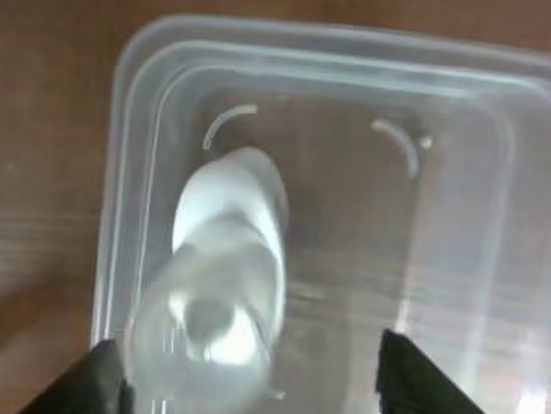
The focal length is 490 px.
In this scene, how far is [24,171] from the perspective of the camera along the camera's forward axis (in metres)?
0.23

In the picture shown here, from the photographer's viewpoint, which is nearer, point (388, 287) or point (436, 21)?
point (436, 21)

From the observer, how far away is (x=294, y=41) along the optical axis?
0.13 metres

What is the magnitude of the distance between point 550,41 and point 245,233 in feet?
0.62

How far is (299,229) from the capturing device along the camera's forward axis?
243 millimetres

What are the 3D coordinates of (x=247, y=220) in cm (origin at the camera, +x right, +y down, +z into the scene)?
(-0.8, 0.4, 13.5)

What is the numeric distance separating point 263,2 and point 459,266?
0.523 ft

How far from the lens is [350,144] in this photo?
0.24 metres

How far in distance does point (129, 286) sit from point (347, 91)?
0.479 ft

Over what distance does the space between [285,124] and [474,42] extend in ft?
0.31

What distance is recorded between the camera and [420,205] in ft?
0.80

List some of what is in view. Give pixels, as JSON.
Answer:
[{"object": "small white bottle", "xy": [223, 281]}]

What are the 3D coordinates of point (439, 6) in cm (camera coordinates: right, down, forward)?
(7.5, -9.3, 22.8)

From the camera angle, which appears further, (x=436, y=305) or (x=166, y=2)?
(x=436, y=305)

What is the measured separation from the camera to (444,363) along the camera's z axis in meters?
0.26

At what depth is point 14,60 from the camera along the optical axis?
0.740 ft

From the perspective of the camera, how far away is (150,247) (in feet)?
0.80
